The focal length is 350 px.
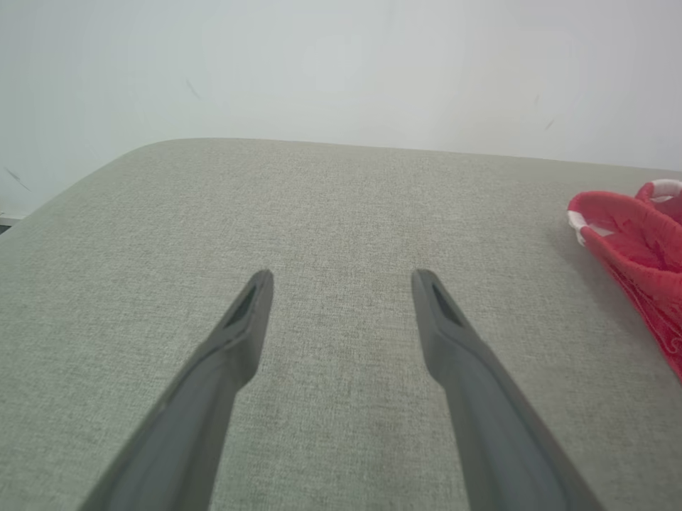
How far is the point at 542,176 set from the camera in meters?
0.36

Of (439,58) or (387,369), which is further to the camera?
(439,58)

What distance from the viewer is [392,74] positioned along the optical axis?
0.56 m

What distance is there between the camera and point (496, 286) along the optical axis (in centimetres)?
22.0

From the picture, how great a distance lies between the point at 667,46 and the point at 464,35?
29.4 centimetres

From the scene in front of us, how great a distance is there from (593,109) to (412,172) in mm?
408

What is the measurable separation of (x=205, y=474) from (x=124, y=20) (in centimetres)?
72.8

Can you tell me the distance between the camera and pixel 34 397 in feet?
0.54

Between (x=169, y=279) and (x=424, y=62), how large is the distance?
50.8 centimetres

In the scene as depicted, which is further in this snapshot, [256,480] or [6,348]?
[6,348]

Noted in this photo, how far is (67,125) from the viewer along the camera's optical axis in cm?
66.7

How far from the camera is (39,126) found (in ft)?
2.21

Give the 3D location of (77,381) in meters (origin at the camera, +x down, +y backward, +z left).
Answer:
(0.066, -0.173, 0.139)

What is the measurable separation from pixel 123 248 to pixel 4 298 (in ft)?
0.26

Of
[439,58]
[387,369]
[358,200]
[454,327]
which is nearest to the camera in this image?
[454,327]

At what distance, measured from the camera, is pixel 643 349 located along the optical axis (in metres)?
0.19

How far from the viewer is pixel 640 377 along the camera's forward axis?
0.571 ft

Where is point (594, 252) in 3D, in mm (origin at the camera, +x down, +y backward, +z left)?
(-2, -226, -168)

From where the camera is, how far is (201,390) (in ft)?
0.23

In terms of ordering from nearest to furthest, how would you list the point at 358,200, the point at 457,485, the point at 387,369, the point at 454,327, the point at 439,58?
1. the point at 454,327
2. the point at 457,485
3. the point at 387,369
4. the point at 358,200
5. the point at 439,58

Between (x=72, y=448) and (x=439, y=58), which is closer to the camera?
(x=72, y=448)

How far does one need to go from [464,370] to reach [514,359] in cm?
13.1

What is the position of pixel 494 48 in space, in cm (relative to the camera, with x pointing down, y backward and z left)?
(-31.0, -52.0, -23.0)
